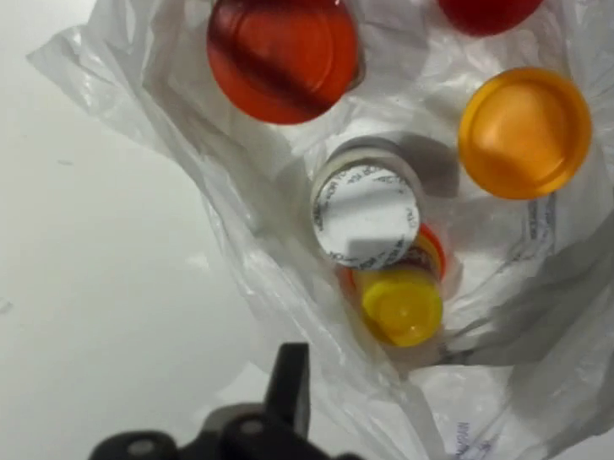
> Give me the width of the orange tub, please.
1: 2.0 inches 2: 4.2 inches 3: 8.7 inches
1: 2.0 inches
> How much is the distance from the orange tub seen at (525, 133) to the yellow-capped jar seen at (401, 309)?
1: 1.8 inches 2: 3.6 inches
2: 3.6 inches
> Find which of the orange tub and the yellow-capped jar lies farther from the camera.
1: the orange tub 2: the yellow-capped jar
2: the yellow-capped jar
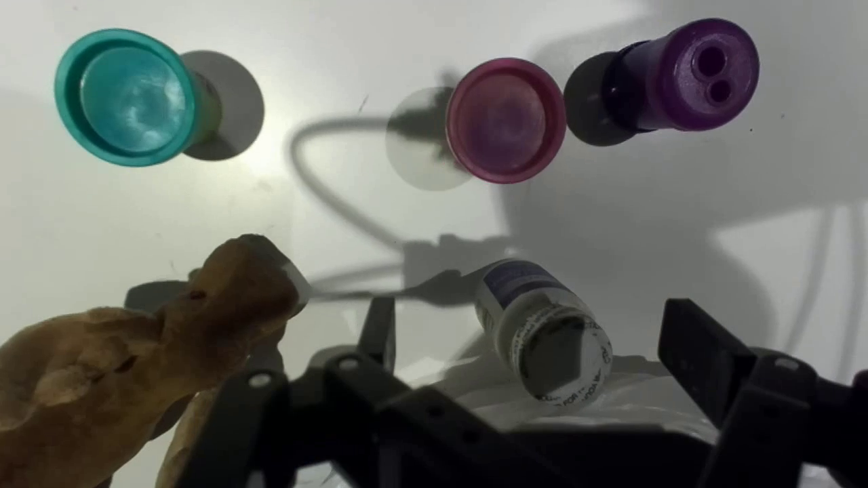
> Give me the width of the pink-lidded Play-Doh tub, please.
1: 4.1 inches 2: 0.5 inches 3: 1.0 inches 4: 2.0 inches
4: 2.0 inches
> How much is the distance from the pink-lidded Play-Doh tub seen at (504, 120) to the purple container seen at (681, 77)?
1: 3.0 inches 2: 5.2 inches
1: 3.0 inches
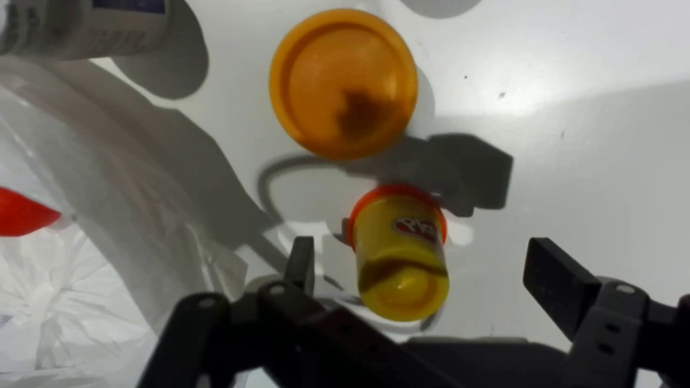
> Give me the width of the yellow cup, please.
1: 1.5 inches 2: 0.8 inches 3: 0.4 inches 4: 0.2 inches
1: 1.5 inches
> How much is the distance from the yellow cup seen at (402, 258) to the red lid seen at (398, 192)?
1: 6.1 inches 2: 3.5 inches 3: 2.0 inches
3: 2.0 inches
